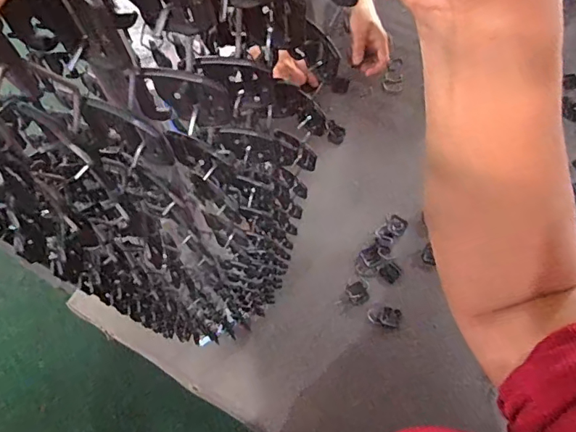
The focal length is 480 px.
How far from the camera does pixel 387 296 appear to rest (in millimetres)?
782

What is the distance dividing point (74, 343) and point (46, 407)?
0.605 feet

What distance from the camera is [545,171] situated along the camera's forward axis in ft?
0.767

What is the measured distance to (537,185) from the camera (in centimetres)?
23.6

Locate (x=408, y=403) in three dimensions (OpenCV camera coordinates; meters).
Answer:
(0.183, 0.285, 0.727)

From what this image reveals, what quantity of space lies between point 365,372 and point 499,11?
67.0cm

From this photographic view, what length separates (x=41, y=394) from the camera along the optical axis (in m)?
1.347

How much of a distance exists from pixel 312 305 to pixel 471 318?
49.3 centimetres

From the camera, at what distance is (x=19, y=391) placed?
134.1 cm

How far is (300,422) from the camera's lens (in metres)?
0.726

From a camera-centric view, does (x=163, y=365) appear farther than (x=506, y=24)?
Yes

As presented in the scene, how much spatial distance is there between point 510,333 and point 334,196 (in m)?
0.543

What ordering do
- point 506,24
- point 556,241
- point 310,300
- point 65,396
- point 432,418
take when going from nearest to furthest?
1. point 506,24
2. point 556,241
3. point 432,418
4. point 310,300
5. point 65,396

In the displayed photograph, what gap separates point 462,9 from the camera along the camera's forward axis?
0.171 meters

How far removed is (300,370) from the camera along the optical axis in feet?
2.490

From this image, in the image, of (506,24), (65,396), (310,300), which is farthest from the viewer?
(65,396)

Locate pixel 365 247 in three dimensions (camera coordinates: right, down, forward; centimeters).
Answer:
(12.9, 5.3, 80.7)

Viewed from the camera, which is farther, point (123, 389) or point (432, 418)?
point (123, 389)

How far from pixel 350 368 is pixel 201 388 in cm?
23.6

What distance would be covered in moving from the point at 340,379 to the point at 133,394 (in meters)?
0.855

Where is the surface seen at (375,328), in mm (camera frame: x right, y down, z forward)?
(141, 182, 774)

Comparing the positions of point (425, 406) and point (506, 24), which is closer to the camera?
point (506, 24)

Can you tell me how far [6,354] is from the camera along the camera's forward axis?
4.498 feet
